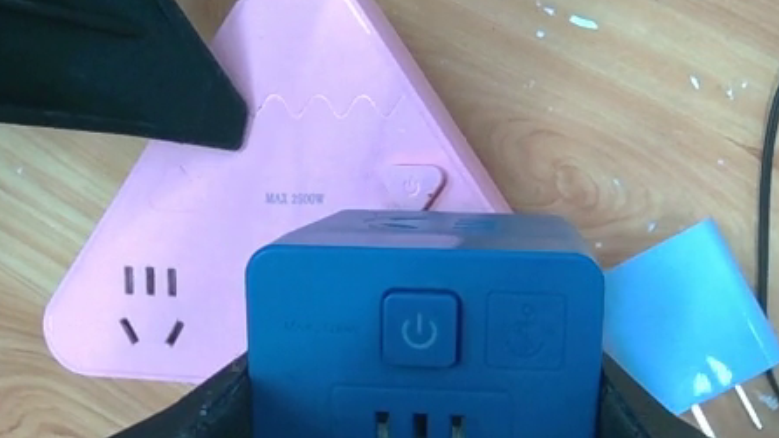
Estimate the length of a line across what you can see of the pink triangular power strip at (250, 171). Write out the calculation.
Real size: about 12.3 cm
Edge pixels: (48, 302), (416, 66)
Apparent size = sqrt((416 - 48)^2 + (302 - 66)^2) = 437 px
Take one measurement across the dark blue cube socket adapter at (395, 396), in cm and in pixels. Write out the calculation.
Real size: about 5.8 cm
Edge pixels: (254, 393), (596, 402)
Apparent size = sqrt((596 - 254)^2 + (402 - 393)^2) = 342 px
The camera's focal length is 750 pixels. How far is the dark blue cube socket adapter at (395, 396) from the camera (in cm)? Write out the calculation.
Depth = focal length * real size / apparent size = 750 * 5.8 / 342 = 12.7 cm
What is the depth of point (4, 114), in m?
0.16
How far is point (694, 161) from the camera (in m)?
0.22
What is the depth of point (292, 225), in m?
0.20
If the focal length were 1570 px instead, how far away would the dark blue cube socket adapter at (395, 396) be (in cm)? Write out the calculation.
Depth = focal length * real size / apparent size = 1570 * 5.8 / 342 = 26.6 cm
